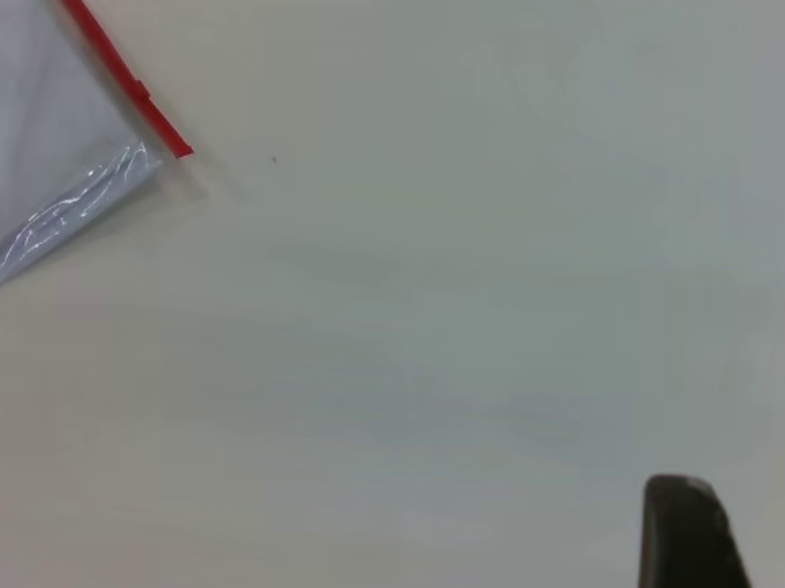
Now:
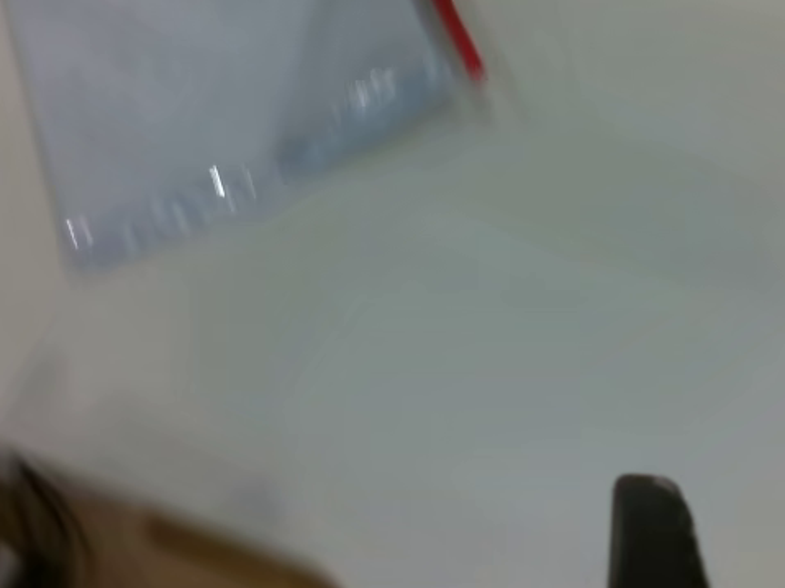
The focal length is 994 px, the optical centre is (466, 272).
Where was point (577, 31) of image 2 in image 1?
[272, 118]
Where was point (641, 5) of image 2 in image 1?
[325, 92]
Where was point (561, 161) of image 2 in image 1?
[272, 225]
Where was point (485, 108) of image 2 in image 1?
[195, 190]
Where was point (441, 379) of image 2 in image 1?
[182, 433]
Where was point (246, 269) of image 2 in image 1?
out of view
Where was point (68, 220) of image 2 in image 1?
out of view
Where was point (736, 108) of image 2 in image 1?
[419, 165]
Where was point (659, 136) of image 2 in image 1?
[357, 194]
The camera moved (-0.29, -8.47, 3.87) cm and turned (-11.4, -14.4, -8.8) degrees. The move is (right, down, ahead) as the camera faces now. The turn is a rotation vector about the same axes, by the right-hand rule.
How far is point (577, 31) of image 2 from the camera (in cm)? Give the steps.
Same point in image 1: (272, 118)
Lens distortion: small
With the camera's turn undone = (272, 118) rotated by (11.4, 14.4, 8.8) degrees = (563, -100)
Parallax in y = -100 - 31 = -131 px
Pixels from centre = -100 - 272 = -372 px
Depth = (focal length * move down - pixels from centre * move ahead) / parallax = (994 * (-8.47) - (-372) * 3.87) / (-131) = (-8419.18 - (-1439.64)) / (-131) = -6979.54 / (-131) = 53.3 cm
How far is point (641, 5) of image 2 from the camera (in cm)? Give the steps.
Same point in image 1: (325, 92)
Lens distortion: small
With the camera's turn undone = (325, 92) rotated by (11.4, 14.4, 8.8) degrees = (622, -124)
Parallax in y = -124 - 5 = -129 px
Pixels from centre = -124 - 272 = -396 px
Depth = (focal length * move down - pixels from centre * move ahead) / parallax = (994 * (-8.47) - (-396) * 3.87) / (-129) = (-8419.18 - (-1532.52)) / (-129) = -6886.66 / (-129) = 53.4 cm
